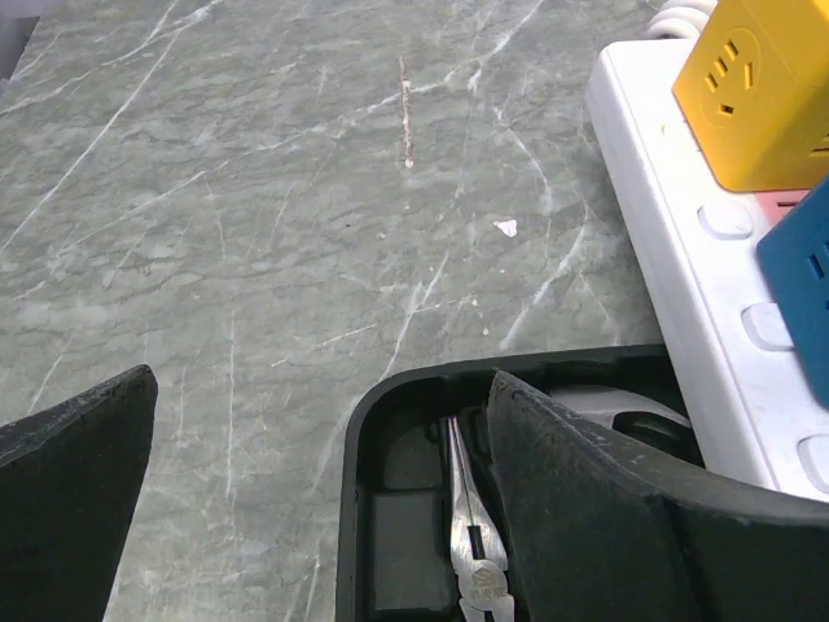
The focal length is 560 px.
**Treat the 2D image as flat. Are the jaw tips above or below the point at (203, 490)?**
above

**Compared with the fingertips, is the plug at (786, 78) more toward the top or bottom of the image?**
top

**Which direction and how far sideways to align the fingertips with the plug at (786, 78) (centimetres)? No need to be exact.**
14 cm to the right

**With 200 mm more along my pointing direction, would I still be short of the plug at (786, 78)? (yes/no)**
no

